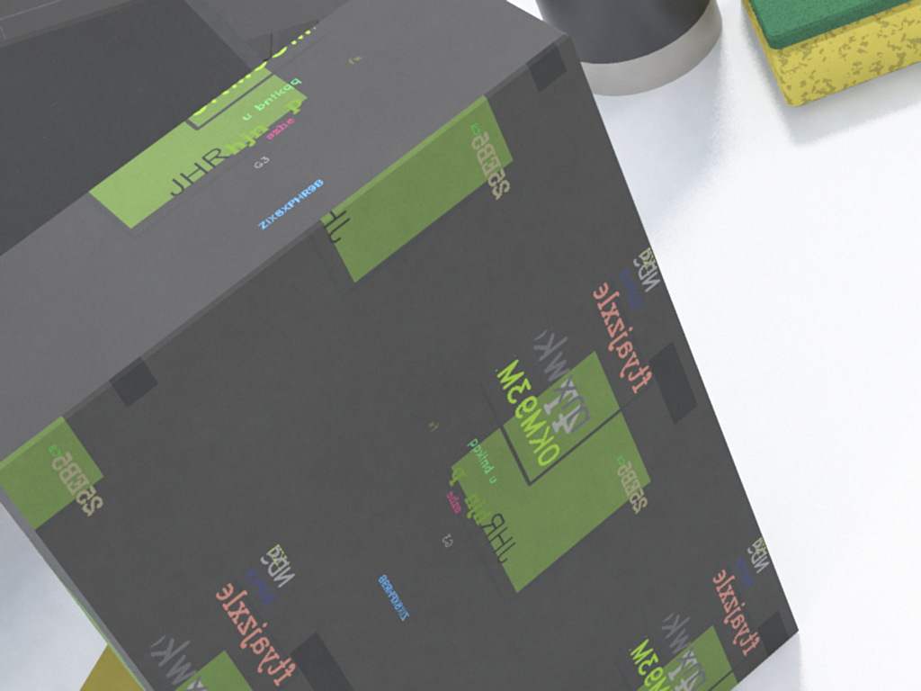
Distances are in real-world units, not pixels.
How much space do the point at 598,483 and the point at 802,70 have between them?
0.253 metres

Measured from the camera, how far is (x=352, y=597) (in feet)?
1.570

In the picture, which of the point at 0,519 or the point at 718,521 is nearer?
the point at 718,521

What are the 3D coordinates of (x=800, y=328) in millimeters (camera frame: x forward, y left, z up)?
(657, -102, 5)

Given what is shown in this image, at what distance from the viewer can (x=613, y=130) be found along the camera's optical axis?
0.751m

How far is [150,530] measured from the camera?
1.434 ft

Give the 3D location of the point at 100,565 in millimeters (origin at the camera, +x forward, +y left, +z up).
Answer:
(434, 72, -44)

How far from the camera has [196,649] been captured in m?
0.459

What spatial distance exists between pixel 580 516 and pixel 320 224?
0.387 ft

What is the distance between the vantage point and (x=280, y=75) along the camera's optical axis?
466 millimetres

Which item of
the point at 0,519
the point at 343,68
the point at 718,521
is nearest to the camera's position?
the point at 343,68

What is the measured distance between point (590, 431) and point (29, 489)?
14.0cm

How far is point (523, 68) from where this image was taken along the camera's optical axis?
440 mm

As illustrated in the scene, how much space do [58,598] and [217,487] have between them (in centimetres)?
26.0

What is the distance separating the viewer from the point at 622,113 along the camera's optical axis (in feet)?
2.477

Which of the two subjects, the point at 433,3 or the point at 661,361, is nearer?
the point at 433,3

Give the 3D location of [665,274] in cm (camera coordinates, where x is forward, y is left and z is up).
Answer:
(69.3, -6.5, 2.2)

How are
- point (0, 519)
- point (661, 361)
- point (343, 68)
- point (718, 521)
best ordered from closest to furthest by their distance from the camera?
1. point (343, 68)
2. point (661, 361)
3. point (718, 521)
4. point (0, 519)

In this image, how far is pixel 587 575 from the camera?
52.1 centimetres

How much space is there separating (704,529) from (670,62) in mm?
258

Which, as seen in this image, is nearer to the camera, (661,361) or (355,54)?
(355,54)

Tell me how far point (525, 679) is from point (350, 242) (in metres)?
0.141

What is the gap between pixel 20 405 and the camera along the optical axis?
1.376ft
